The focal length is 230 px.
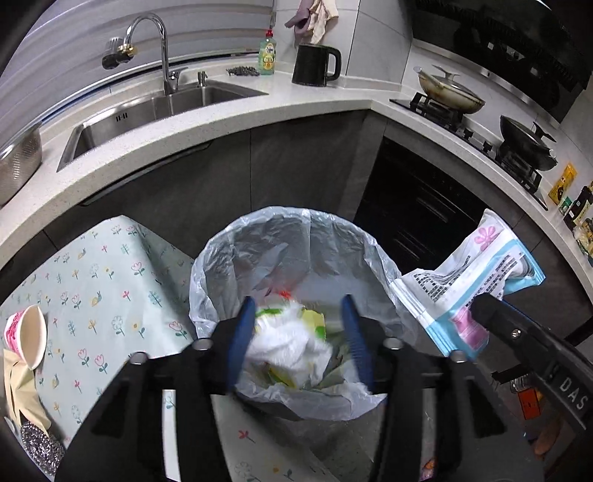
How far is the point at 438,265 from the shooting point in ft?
2.785

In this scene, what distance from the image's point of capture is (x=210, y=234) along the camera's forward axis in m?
0.596

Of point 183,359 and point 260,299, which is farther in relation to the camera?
point 260,299

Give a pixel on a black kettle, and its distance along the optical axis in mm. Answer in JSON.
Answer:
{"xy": [315, 65], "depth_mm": 623}

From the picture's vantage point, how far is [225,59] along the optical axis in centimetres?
75.9

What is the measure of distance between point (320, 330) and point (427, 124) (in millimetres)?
723

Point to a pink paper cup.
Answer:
[26, 334]

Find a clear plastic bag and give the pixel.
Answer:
[222, 260]

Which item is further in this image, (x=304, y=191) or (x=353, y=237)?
(x=304, y=191)

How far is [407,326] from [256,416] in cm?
17.8

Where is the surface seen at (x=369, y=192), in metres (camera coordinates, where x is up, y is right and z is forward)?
(0.213, 0.316, 0.948)

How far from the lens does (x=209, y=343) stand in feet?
0.248

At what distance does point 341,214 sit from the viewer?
113.7cm

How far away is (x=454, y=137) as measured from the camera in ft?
1.906

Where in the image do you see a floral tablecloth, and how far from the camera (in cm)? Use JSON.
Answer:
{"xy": [104, 297], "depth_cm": 19.5}

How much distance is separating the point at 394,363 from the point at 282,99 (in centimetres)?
61.2

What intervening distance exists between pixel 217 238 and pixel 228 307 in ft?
0.417

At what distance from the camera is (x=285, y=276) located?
40.7 centimetres

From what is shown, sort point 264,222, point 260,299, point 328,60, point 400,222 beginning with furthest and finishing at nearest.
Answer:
point 400,222
point 328,60
point 260,299
point 264,222

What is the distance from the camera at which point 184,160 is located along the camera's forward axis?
0.401 metres

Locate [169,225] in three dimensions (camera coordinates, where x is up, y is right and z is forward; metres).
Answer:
(0.035, -0.298, 0.474)

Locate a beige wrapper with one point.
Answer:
[22,393]

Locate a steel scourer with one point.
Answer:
(41, 449)
